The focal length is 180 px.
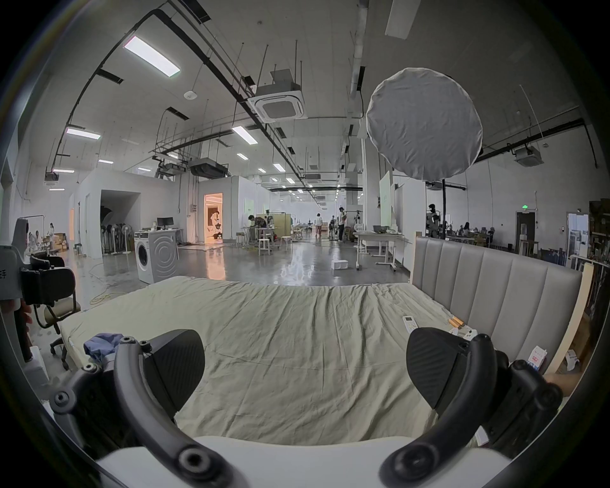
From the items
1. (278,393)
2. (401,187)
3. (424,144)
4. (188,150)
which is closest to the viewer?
(278,393)

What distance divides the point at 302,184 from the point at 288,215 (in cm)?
167.2

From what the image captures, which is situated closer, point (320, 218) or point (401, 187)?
point (401, 187)

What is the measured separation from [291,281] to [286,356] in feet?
7.91

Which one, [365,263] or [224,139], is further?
[224,139]

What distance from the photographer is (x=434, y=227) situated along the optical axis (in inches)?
168.63

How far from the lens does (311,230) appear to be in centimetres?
780.9

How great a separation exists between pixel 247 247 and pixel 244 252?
2.886ft

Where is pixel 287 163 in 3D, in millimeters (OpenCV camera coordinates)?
(-831, -3806, 7988)

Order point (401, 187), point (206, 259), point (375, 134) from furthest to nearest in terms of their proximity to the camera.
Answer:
1. point (206, 259)
2. point (401, 187)
3. point (375, 134)

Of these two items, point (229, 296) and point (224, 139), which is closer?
point (229, 296)

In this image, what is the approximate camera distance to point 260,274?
326.6 cm

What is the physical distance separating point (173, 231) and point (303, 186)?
636.5 centimetres

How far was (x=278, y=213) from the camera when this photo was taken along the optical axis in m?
7.69

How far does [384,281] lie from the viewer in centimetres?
275.7

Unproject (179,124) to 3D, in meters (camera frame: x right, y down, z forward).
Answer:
(-5.099, -4.873, 5.081)

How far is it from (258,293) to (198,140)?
5954mm

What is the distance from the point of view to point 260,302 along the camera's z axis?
946mm

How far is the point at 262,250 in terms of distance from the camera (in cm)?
573.2

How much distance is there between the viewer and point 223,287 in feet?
3.78

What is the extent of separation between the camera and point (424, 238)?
1.03 metres

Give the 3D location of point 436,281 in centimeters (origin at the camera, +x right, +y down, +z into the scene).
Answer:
(74.6, 21.4, 83.7)

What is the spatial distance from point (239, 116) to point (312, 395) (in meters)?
6.87
